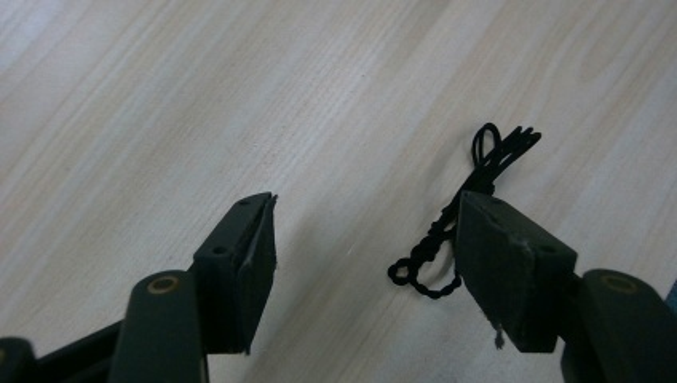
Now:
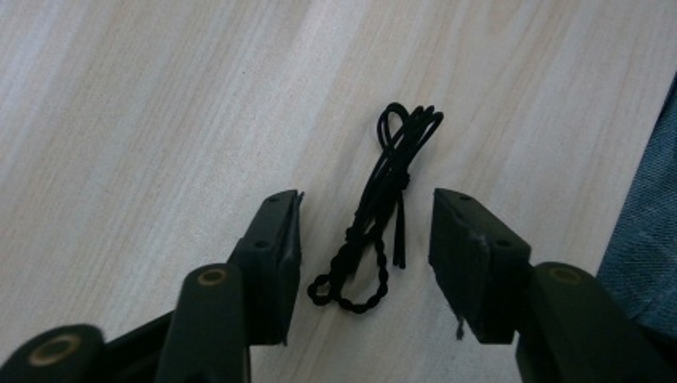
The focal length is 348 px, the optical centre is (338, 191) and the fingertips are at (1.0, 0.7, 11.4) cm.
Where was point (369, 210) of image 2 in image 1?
[453, 211]
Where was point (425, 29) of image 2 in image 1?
[523, 68]
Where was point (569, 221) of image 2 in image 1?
[635, 257]
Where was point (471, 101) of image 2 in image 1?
[556, 135]
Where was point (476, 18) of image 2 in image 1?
[570, 66]
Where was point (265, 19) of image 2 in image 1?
[388, 37]
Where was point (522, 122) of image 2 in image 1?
[601, 161]
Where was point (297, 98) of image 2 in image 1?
[405, 105]
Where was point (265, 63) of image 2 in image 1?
[382, 71]
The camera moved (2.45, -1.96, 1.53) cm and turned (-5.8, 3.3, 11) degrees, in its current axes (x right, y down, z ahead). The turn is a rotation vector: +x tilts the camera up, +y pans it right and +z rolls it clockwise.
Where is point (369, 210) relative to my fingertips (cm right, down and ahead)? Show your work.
Match in image 1: (453, 211)
Lens distortion: small
Without the rotation = (453, 211) rotated by (5.8, -3.3, -11) degrees = (430, 156)
Parallax in x = 430 − 369 = 61 px
Pixels from centre = 430 − 338 = 92 px
Depth = (focal length × move right − pixels from centre × move ahead) ÷ parallax = (348 × 2.45 − 92 × 1.53) ÷ 61 = (852.6 − 140.76) ÷ 61 = 711.84 ÷ 61 = 11.7 cm
Right of the camera = (x − centre x) × depth ÷ focal length = (369 − 338) × 11.7 ÷ 348 = 1.0 cm
Down from the camera = (y − centre y) × depth ÷ focal length = (210 − 191) × 11.7 ÷ 348 = 0.6 cm
From the fingertips = (right, down, depth) − fingertips = (1.0, 0.6, 11.7) − (1.0, 0.7, 11.4) = (0.0, -0.1, 0.3) cm
Would closing now pinch that exact spot? yes
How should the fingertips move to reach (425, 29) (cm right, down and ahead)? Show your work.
Match in image 1: (523, 68)
Lens distortion: small
Without the rotation = (523, 68) rotated by (5.8, -3.3, -11) degrees = (476, -2)
Parallax in x = 476 − 425 = 51 px
Pixels from centre = 476 − 338 = 138 px
Depth = (focal length × move right − pixels from centre × move ahead) ÷ parallax = (348 × 2.45 − 138 × 1.53) ÷ 51 = (852.6 − 211.14) ÷ 51 = 641.46 ÷ 51 = 12.6 cm
Right of the camera = (x − centre x) × depth ÷ focal length = (425 − 338) × 12.6 ÷ 348 = 3.1 cm
Down from the camera = (y − centre y) × depth ÷ focal length = (29 − 191) × 12.6 ÷ 348 = -5.9 cm
From the fingertips = (right, down, depth) − fingertips = (3.1, -5.9, 12.6) − (1.0, 0.7, 11.4) = (2.1, -6.6, 1.2) cm
Would closing now pinch that exact spot? no
